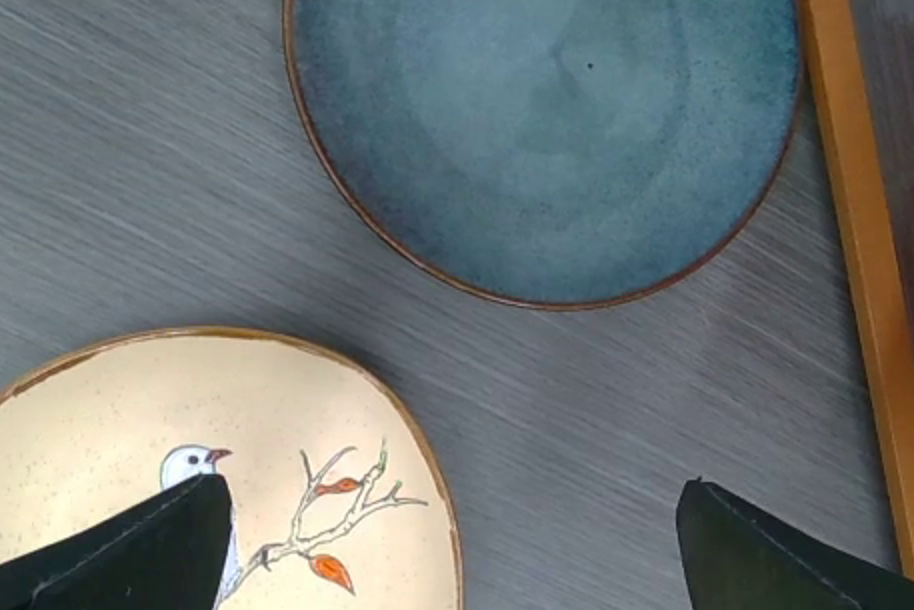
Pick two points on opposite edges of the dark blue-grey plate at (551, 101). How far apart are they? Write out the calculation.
True span ≈ 20.3 cm
Opposite edges: (301, 115), (793, 115)
Apparent span = 793 - 301 = 492 px
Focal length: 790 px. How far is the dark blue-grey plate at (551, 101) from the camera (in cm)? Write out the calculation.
Distance = focal length * true span / apparent span = 790 * 20.3 / 492 = 32.6 cm
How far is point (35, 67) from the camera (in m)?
0.293
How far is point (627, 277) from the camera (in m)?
0.318
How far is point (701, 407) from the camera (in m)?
0.353
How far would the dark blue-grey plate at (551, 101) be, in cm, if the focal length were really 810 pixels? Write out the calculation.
Distance = focal length * true span / apparent span = 810 * 20.3 / 492 = 33.4 cm
